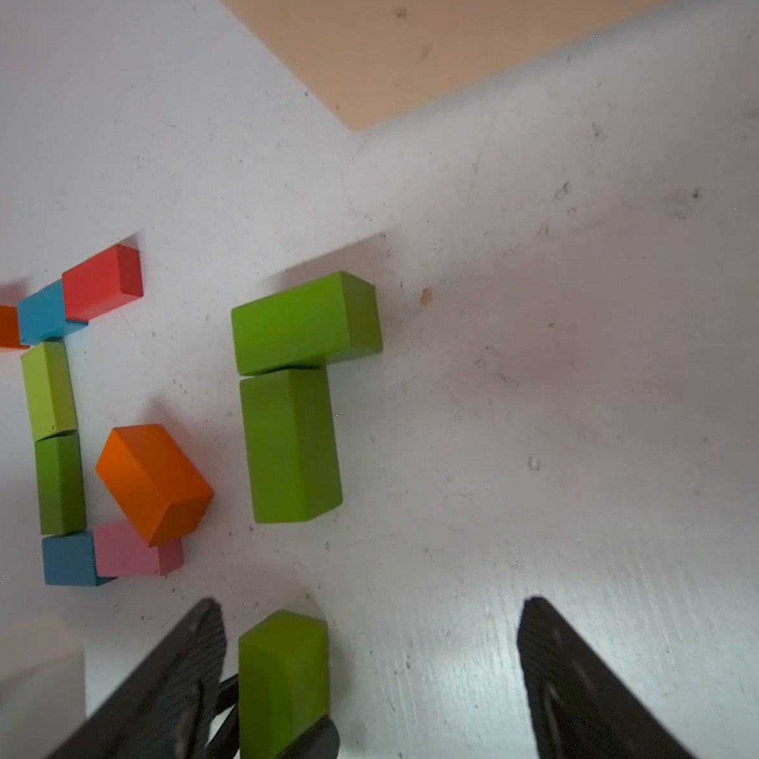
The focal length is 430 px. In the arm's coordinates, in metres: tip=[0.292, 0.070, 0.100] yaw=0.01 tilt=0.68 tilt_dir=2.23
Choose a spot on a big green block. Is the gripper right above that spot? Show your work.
Big green block: pixel (283, 647)
Where the gripper would land: (477, 523)
Gap right in the picture ≈ -0.079 m
Gap up in the picture ≈ -0.053 m
Picture right, in the arm's axes = (cos(yaw), sin(yaw)) = (cos(0.01), sin(0.01)) = (1.000, 0.010)
Picture up, in the arm's axes = (-sin(yaw), cos(yaw)) = (-0.010, 1.000)
Move = gap right · picture right + gap up · picture up = -0.079 · (1.000, 0.010) + (-0.053) · (-0.010, 1.000) = (-0.078, -0.054) m
New position = tip + move = (0.292, 0.070) + (-0.078, -0.054) = (0.214, 0.016) m
Distance to move = √((-0.078)² + (-0.054)²) = 0.095 m
Lined up (within 0.02 m)? 0.095 ≥ 0.02, so no
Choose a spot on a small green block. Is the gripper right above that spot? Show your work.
Small green block: pixel (44, 362)
Where the gripper would land: (477, 523)
Gap right in the picture ≈ -0.295 m
Gap up in the picture ≈ 0.071 m
Picture right, in the arm's axes = (cos(yaw), sin(yaw)) = (cos(0.01), sin(0.01)) = (1.000, 0.010)
Picture up, in the arm's axes = (-sin(yaw), cos(yaw)) = (-0.010, 1.000)
Move = gap right · picture right + gap up · picture up = -0.295 · (1.000, 0.010) + 0.071 · (-0.010, 1.000) = (-0.296, 0.068) m
New position = tip + move = (0.292, 0.070) + (-0.296, 0.068) = (-0.004, 0.138) m
Distance to move = √((-0.296)² + 0.068²) = 0.304 m
Lined up (within 0.02 m)? 0.304 ≥ 0.02, so no
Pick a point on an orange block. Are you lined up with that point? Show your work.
Orange block: pixel (155, 482)
Where the gripper would land: (477, 523)
Gap right in the picture ≈ -0.162 m
Gap up in the picture ≈ 0.007 m
Picture right, in the arm's axes = (cos(yaw), sin(yaw)) = (cos(0.01), sin(0.01)) = (1.000, 0.010)
Picture up, in the arm's axes = (-sin(yaw), cos(yaw)) = (-0.010, 1.000)
Move = gap right · picture right + gap up · picture up = -0.162 · (1.000, 0.010) + 0.007 · (-0.010, 1.000) = (-0.162, 0.005) m
New position = tip + move = (0.292, 0.070) + (-0.162, 0.005) = (0.130, 0.075) m
Distance to move = √((-0.162)² + 0.005²) = 0.162 m
Lined up (within 0.02 m)? 0.162 ≥ 0.02, so no
